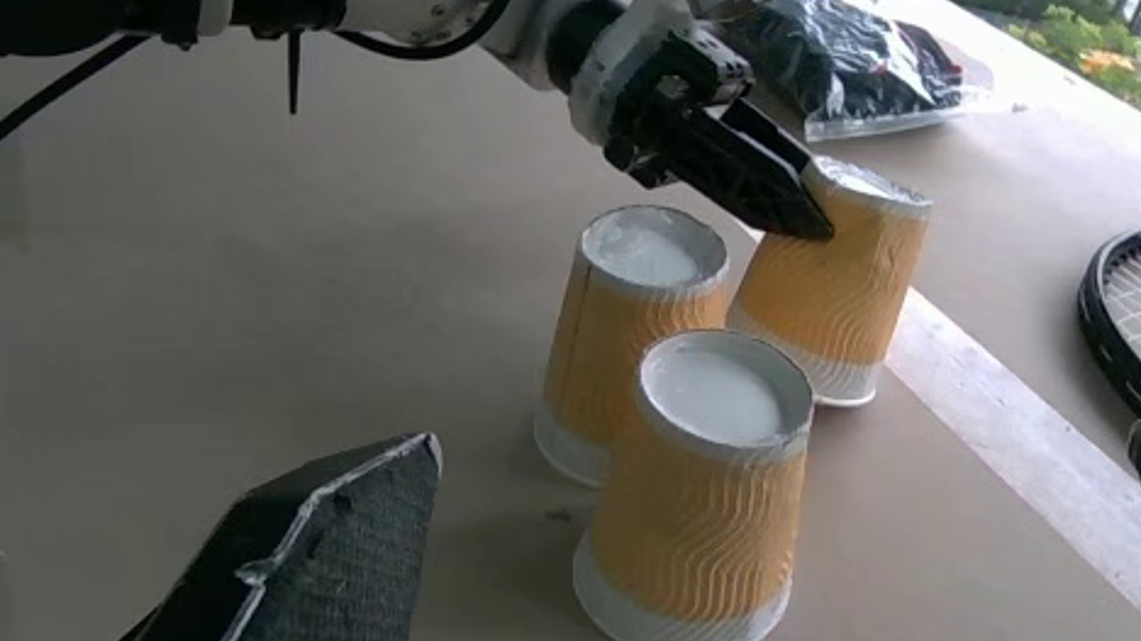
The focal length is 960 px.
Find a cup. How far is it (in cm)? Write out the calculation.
Position in the image: (686, 559)
Opposite edges: (613, 467), (796, 529)
Span in the image = √((796 - 613)² + (529 - 467)²) = 193 px
True span ≈ 5.7 cm
Depth = focal length × true span / span in the image = 960 × 5.7 / 193 = 28.4 cm
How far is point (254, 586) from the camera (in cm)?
6.6
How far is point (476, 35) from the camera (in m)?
0.382
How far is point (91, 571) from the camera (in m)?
0.284
